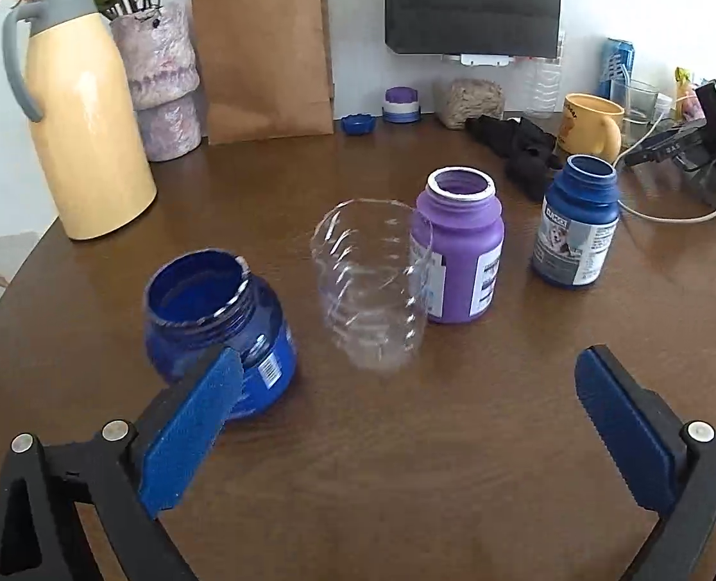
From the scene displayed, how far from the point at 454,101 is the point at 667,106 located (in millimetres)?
456

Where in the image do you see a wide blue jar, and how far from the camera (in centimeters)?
[217, 325], 18.5 centimeters

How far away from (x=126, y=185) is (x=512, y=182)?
0.45 metres

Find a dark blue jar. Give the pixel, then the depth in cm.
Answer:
(580, 222), 24.8 cm

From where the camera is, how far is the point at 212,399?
0.10 meters

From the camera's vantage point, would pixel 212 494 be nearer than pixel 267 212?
Yes

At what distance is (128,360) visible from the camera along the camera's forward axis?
0.27 m

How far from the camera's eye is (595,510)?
0.17m

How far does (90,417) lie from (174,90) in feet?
1.49

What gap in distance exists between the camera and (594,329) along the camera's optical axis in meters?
0.26

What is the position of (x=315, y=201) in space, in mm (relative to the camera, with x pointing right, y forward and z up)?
(-46, 416, 94)

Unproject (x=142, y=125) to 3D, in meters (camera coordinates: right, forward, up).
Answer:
(-0.336, 0.500, 0.233)

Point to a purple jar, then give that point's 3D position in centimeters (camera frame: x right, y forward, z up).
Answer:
(464,251), at (6.4, 23.2, 2.3)

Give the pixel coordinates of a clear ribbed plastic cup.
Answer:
(369,285)

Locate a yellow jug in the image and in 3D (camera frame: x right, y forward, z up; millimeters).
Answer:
(80, 106), at (-300, 307, 174)

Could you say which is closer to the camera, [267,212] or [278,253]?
[278,253]

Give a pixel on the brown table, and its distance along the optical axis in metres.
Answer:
(410, 465), 0.205 metres

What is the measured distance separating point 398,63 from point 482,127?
18.5cm

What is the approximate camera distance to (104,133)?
0.34 m

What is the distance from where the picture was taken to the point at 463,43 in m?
0.45

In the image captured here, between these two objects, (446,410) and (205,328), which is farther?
(446,410)

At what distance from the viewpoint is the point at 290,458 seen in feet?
0.70

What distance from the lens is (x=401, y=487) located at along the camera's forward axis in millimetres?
196
